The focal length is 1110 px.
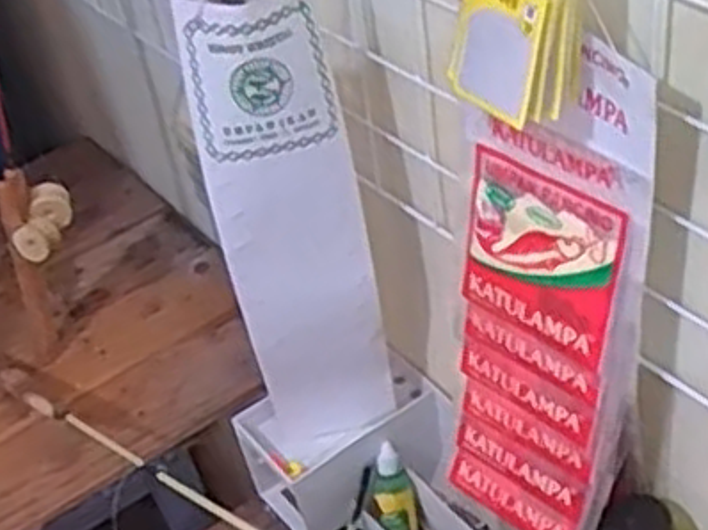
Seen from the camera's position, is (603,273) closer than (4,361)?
Yes

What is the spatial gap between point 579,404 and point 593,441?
0.026 metres

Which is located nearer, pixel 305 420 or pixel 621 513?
pixel 621 513

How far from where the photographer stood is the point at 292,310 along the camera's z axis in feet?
2.572

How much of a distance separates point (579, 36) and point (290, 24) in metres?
0.197

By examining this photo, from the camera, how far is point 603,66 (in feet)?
1.683

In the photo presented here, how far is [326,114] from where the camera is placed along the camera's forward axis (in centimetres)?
68.3

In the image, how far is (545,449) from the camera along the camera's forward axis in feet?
2.174

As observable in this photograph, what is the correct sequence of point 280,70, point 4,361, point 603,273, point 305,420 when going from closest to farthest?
point 603,273 < point 280,70 < point 305,420 < point 4,361

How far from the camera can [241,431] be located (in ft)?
2.960

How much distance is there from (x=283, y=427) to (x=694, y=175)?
0.466 meters

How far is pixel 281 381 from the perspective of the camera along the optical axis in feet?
2.785

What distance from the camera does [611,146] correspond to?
1.731 ft

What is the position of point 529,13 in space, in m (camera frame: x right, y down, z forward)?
(0.077, -0.109, 0.489)

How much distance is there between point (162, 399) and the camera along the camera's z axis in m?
0.964

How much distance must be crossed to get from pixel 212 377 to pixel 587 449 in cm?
42.0

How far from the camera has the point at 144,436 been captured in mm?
930

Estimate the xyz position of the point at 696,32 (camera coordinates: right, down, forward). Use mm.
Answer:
(155, -105, 500)

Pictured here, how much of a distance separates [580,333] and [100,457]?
454 millimetres

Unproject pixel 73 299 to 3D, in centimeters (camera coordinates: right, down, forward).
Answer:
(-25.9, 3.3, 106.0)

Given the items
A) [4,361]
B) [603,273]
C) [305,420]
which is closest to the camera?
[603,273]

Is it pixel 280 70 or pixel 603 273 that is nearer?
pixel 603 273

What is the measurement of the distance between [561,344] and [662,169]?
115 millimetres
